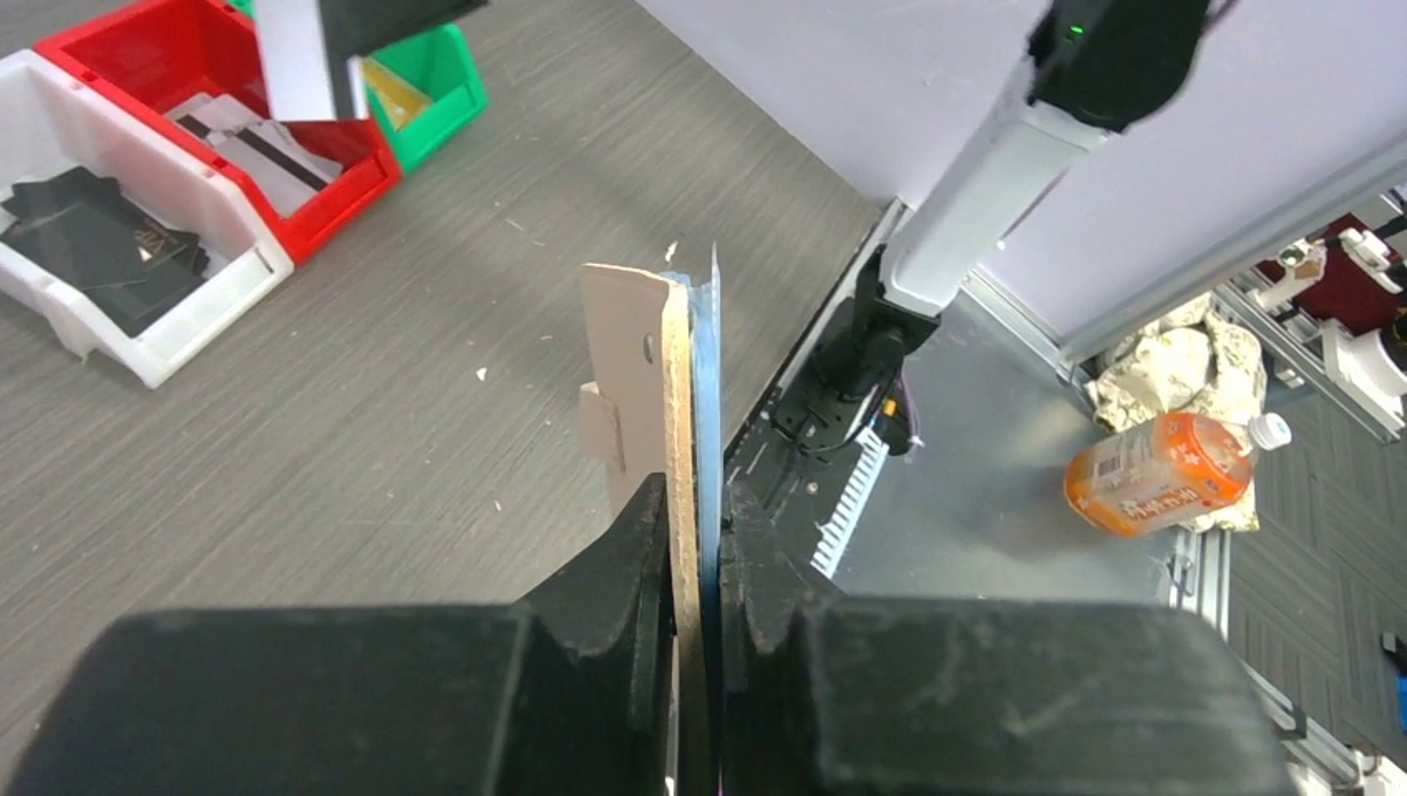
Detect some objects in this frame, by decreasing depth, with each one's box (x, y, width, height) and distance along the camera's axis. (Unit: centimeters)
orange drink bottle: [1064, 411, 227, 125]; 68.3 cm
red plastic bin: [35, 0, 367, 264]; 49.6 cm
white plastic bin: [0, 51, 294, 337]; 45.2 cm

